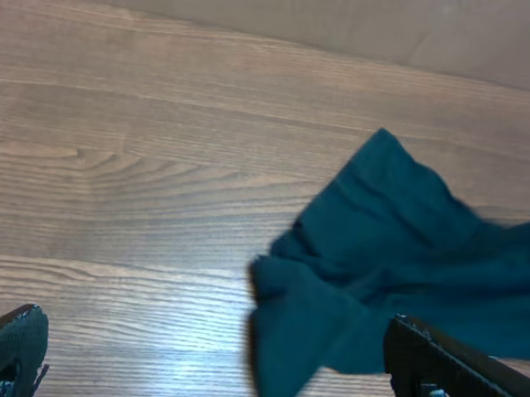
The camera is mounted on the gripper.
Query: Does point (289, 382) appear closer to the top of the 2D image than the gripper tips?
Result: no
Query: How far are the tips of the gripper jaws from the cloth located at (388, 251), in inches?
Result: 14.2
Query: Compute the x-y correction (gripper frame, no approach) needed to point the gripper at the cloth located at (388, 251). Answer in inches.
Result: right: 7.5 and down: 6.2
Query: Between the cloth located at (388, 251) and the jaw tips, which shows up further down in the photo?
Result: the jaw tips
